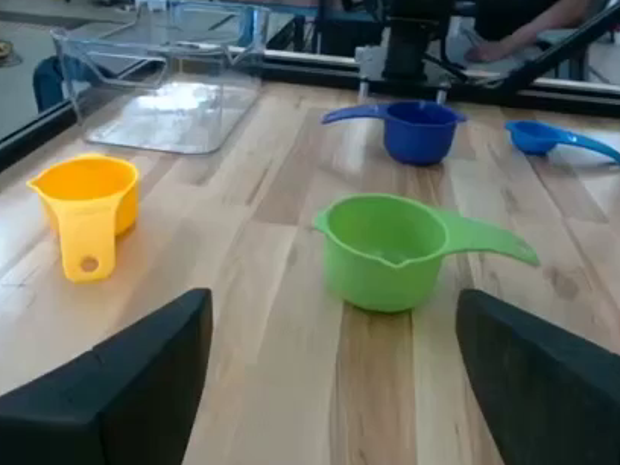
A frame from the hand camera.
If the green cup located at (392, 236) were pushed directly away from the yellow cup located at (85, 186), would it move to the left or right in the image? right
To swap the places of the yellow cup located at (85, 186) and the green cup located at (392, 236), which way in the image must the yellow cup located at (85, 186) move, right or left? right
